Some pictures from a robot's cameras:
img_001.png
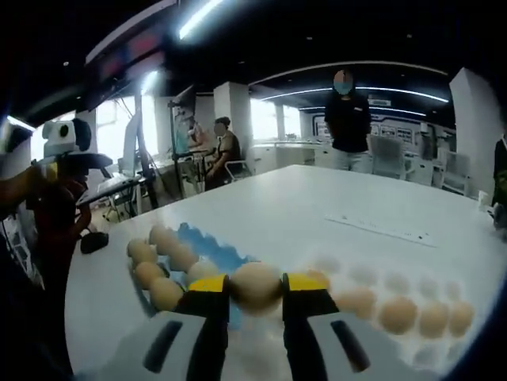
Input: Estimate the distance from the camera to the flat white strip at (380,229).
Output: 28.3 cm
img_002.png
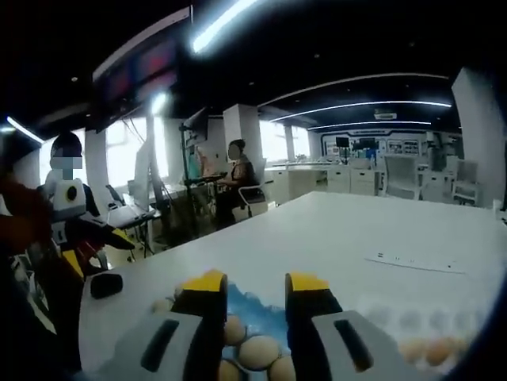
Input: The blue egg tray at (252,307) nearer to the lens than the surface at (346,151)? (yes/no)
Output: yes
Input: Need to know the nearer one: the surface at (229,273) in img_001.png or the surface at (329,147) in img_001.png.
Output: the surface at (229,273) in img_001.png
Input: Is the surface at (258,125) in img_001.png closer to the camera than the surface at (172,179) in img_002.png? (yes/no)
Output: no
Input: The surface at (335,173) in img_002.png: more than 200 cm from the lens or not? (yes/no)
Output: yes
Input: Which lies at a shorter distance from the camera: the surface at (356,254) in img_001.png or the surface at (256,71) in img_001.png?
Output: the surface at (356,254) in img_001.png
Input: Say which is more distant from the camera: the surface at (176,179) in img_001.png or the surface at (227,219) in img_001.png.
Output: the surface at (176,179) in img_001.png
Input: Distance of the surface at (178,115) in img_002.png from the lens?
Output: 397.5 cm
